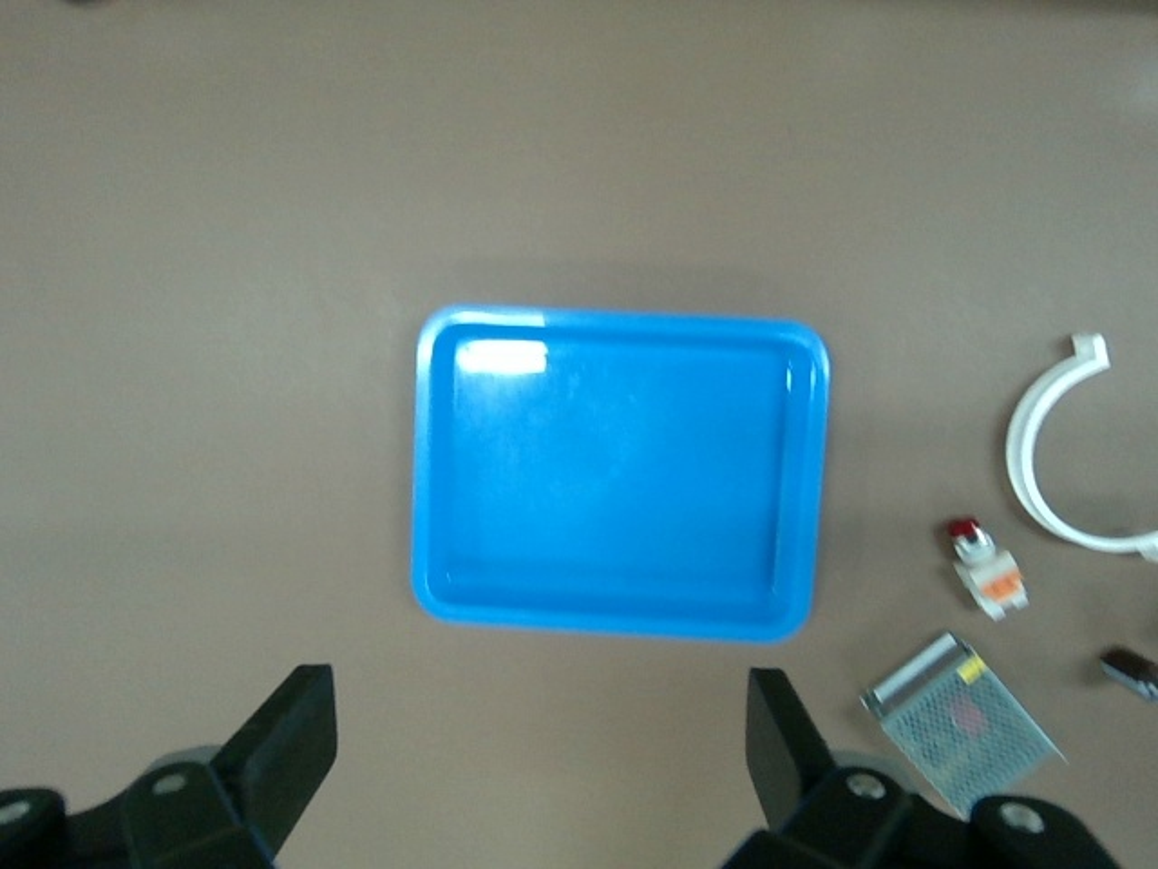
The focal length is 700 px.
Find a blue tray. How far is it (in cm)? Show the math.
Pixel: (617, 466)
Opposite edges: (414, 463), (821, 483)
Size in the image = √((821 - 414)² + (483 - 463)²) = 407 px
Actual size ≈ 33.4 cm
Distance = focal length · actual size / size in the image = 700 · 33.4 / 407 = 57.4 cm
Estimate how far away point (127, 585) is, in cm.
62.7
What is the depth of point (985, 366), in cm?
58.4
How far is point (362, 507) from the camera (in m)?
0.613
